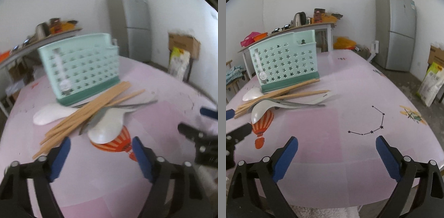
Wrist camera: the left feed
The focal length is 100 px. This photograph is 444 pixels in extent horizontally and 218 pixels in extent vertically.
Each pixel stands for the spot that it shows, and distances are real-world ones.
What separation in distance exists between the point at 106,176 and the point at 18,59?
6.642 ft

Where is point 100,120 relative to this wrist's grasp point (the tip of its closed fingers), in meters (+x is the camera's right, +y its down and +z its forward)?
(0.000, -0.024, 0.008)

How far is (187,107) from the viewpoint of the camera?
0.571ft

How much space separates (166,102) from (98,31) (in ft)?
7.026

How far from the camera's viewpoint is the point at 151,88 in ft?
0.769

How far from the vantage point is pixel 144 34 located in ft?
4.830

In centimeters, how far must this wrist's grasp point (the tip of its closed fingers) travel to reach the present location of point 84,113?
5.6

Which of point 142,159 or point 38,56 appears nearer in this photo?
point 142,159

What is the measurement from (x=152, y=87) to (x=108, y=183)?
22.4cm

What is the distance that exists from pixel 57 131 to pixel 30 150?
6.3 centimetres

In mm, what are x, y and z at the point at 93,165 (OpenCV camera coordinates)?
(-18, 69, 111)

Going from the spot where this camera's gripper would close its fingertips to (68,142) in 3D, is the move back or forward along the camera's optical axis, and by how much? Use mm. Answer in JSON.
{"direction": "back", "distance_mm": 35}

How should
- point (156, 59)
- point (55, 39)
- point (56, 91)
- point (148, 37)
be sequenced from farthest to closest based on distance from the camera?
1. point (156, 59)
2. point (148, 37)
3. point (55, 39)
4. point (56, 91)

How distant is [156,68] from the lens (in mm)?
1638

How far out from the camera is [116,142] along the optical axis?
13.6cm

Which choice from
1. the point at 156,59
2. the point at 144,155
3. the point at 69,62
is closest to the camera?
the point at 144,155

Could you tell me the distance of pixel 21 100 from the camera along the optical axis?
0.821ft

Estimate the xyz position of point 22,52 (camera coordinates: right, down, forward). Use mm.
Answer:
(-724, -505, 549)

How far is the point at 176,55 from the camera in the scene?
3.293 ft

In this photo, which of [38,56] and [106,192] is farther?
[38,56]

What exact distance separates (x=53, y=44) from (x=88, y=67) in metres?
0.086

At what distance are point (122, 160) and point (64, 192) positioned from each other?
0.271 ft

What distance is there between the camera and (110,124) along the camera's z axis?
0.135m

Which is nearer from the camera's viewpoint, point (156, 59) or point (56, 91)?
point (56, 91)

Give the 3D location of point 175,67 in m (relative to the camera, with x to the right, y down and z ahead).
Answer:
(0.862, -0.540, 1.044)

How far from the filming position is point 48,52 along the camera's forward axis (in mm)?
136

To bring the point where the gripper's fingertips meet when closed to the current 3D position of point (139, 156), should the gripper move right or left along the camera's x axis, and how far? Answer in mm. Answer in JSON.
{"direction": "right", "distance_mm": 41}
